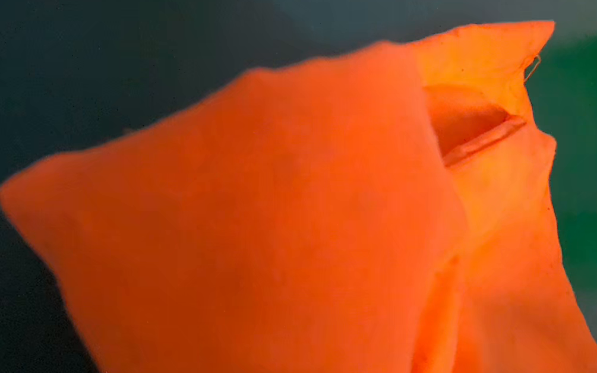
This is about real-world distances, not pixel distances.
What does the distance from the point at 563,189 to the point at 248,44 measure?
0.224 metres

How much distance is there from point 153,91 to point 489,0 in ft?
0.642

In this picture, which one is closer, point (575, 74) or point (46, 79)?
point (46, 79)

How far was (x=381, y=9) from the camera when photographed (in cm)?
17.5

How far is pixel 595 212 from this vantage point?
279 mm

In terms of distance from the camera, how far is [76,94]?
0.342 ft

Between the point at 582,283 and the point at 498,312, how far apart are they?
11.5 centimetres

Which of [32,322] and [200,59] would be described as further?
[200,59]

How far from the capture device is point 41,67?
0.101m

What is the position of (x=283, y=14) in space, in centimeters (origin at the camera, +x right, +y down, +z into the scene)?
(-0.5, -5.5, 14.5)

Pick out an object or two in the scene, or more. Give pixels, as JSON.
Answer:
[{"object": "cloth", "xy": [265, 258]}]

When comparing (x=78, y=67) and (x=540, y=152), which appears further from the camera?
(x=540, y=152)

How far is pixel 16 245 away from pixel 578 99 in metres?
0.340

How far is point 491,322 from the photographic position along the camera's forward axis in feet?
0.562

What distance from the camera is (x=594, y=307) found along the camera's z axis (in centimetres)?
25.4

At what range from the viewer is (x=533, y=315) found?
19.3cm

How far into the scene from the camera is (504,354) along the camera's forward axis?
170 mm

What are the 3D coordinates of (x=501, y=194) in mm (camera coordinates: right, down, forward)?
(97, 4, 189)
